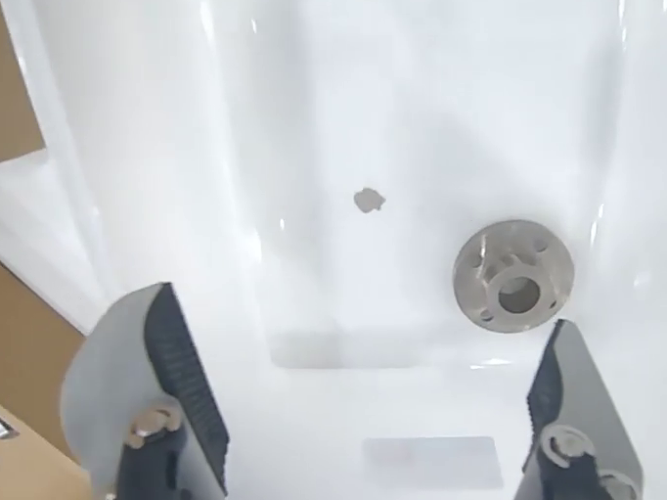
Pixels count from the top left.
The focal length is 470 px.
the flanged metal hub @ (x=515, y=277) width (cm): 5.3
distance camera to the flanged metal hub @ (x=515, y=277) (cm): 20.8
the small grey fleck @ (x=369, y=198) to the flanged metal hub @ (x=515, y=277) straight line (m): 0.075
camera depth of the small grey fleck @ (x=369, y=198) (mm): 214
